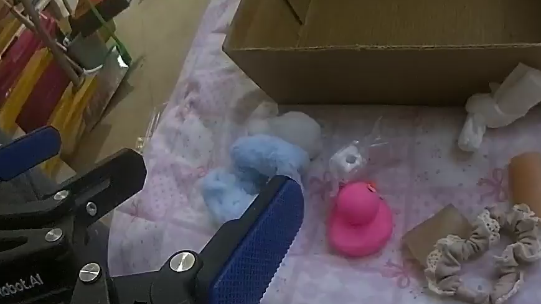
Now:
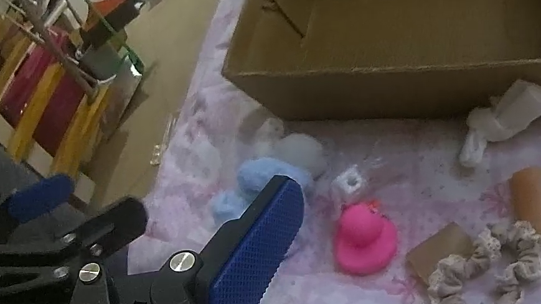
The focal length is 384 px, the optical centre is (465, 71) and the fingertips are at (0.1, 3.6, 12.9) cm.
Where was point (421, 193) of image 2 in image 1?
[417, 177]
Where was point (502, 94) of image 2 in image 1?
[502, 80]
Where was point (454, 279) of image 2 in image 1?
[452, 259]
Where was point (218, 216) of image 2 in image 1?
[208, 193]
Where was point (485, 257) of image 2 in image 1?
[484, 238]
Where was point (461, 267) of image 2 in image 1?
[460, 248]
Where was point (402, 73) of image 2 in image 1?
[406, 52]
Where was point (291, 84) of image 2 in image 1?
[290, 67]
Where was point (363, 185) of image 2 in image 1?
[361, 163]
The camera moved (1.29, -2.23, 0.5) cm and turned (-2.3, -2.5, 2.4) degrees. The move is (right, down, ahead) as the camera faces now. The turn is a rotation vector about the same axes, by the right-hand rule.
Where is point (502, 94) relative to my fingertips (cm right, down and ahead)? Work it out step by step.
Match in image 1: (502, 80)
Lens distortion: small
Corrected for the turn = (502, 80) rotated by (2.3, 2.5, -2.4) degrees = (519, 63)
Shift in y = 63 − 94 = -31 px
Pixels from centre = 63 − 71 = -8 px
Depth = (focal length × move down − pixels from centre × move ahead) / shift = (384 × (-2.23) − (-8) × 0.5) / (-31) = (-856.32 − (-4)) / (-31) = -852.32 / (-31) = 27.5 cm
Right of the camera = (x − centre x) × depth / focal length = (502 − 465) × 27.5 / 384 = 2.6 cm
Down from the camera = (y − centre y) × depth / focal length = (94 − 71) × 27.5 / 384 = 1.6 cm
From the fingertips = (right, down, depth) − fingertips = (2.6, 1.6, 27.5) − (0.1, 3.6, 12.9) = (2.5, -2.0, 14.6) cm
Would closing now pinch that exact spot? no
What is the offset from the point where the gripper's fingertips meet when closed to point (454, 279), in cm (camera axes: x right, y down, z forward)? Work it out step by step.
Match in image 1: (452, 259)
Lens distortion: too large to triangulate
Depth by eye ≈ 21.3 cm
Right of the camera ≈ -0.7 cm
Down from the camera ≈ 12.9 cm
From the fingertips = (right, down, depth) − fingertips = (-0.7, 12.9, 21.3) − (0.1, 3.6, 12.9) = (-0.8, 9.3, 8.4) cm
Would closing now pinch that exact spot? no
